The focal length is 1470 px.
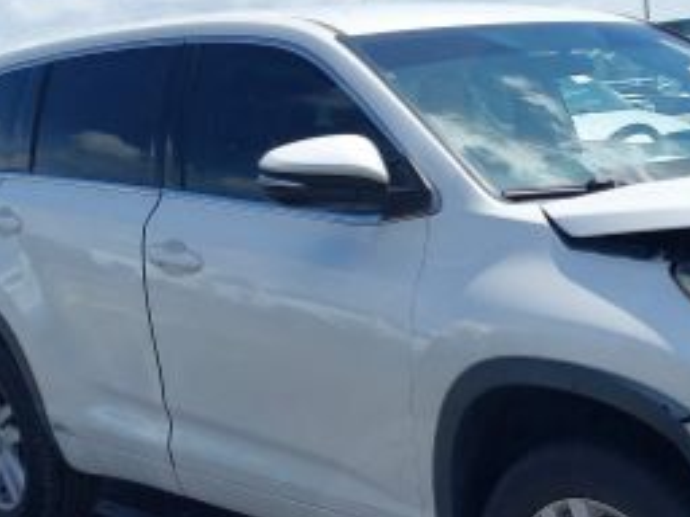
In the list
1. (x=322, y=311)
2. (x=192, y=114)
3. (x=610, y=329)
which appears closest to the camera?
(x=610, y=329)

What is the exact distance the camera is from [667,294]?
10.2 feet

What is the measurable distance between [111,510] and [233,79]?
2255 mm

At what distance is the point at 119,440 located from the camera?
16.3 feet

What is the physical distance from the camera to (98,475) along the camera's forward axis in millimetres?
5384

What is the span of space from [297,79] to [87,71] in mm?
1252

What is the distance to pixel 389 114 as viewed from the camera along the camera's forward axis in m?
3.94

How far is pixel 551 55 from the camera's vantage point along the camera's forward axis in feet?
14.4

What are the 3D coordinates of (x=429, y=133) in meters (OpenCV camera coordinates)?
(0.22, -0.33, 3.84)

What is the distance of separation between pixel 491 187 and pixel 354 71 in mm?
638

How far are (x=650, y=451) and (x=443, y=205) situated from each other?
2.83ft

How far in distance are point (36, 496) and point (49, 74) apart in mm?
1542

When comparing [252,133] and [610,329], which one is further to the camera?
[252,133]

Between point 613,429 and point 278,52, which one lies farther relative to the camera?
point 278,52

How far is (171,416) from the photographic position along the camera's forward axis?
4676mm

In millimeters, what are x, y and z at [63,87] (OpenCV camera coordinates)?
(-983, -603, 5418)

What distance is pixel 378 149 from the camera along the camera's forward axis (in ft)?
12.8

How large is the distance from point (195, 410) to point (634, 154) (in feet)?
5.15

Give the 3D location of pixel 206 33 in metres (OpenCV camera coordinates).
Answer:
(-0.43, -0.70, 4.74)

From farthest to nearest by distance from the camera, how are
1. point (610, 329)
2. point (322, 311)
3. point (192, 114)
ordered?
point (192, 114) → point (322, 311) → point (610, 329)

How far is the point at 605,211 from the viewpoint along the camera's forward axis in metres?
3.30

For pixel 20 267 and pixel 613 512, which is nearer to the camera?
pixel 613 512

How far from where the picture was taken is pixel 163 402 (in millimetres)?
4696
